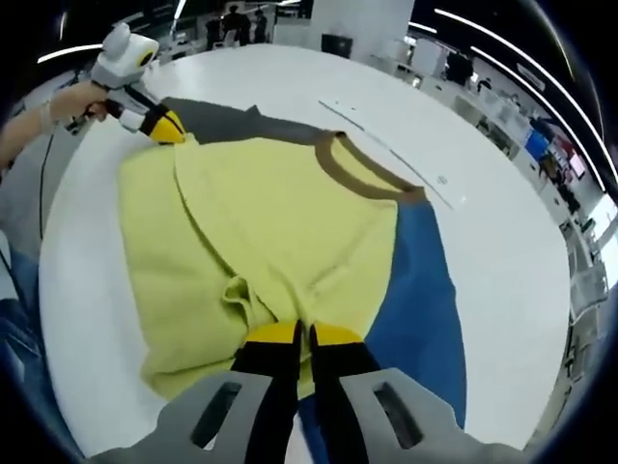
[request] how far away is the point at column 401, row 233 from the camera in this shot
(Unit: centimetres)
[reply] 16.5 centimetres or so.
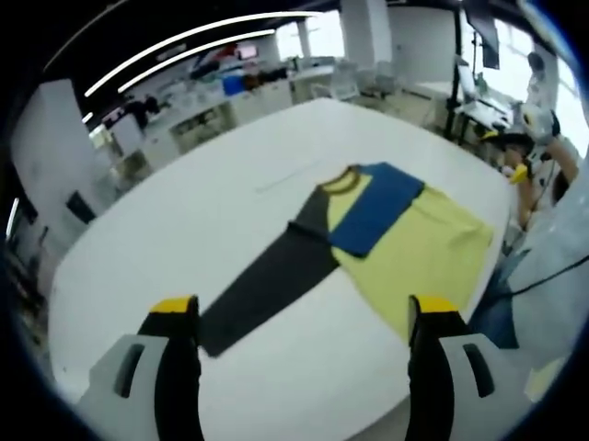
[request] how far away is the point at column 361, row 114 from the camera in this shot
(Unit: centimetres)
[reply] 84.3 centimetres or so.
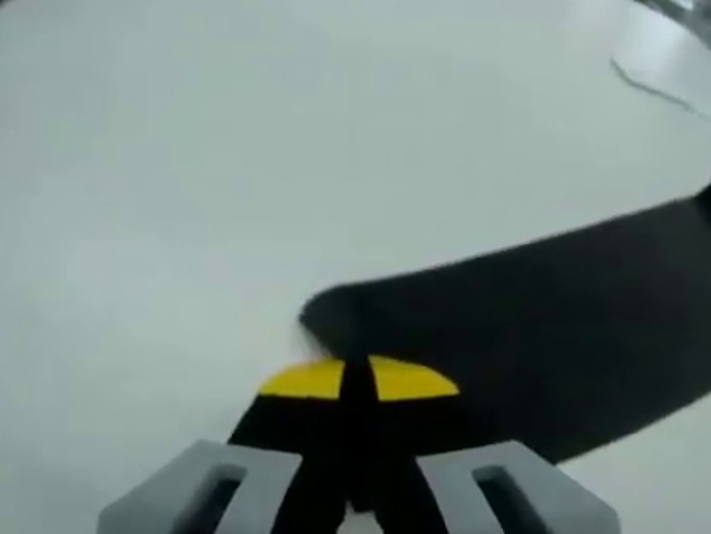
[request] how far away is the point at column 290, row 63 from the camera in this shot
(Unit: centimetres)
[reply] 22.0 centimetres or so.
